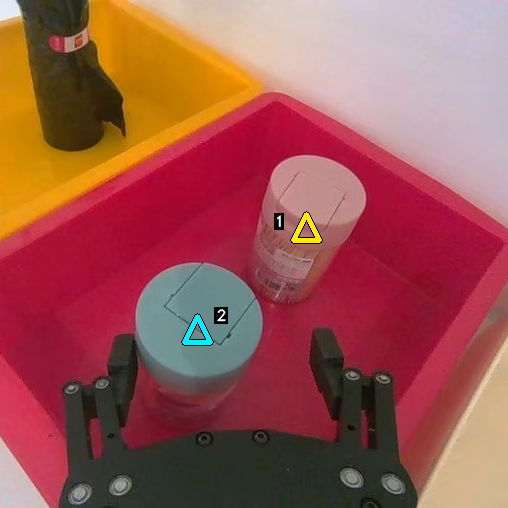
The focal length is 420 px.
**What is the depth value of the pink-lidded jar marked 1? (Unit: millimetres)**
I'd say 199 mm.

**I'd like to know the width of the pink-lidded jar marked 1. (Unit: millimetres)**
Close to 45 mm.

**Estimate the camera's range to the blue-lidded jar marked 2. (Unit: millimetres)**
150 mm from the camera.

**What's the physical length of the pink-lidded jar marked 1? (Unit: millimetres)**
Around 88 mm, longest side.

